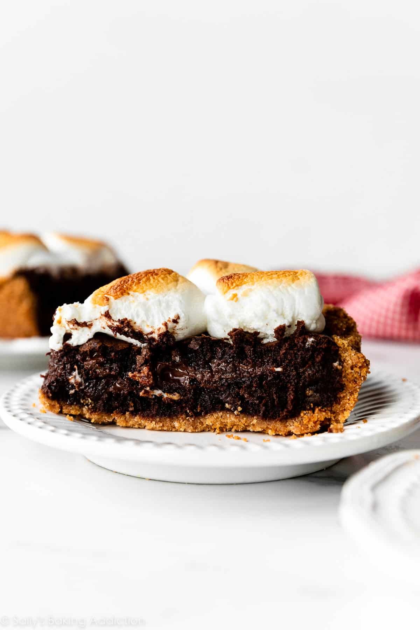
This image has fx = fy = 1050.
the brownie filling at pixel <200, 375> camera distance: 37.2 cm
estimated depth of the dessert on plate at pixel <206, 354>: 37.1 cm
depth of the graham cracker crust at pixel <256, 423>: 37.0 cm
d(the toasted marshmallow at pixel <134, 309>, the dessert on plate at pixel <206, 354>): 3.0 cm
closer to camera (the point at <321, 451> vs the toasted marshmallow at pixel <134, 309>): The point at <321, 451>
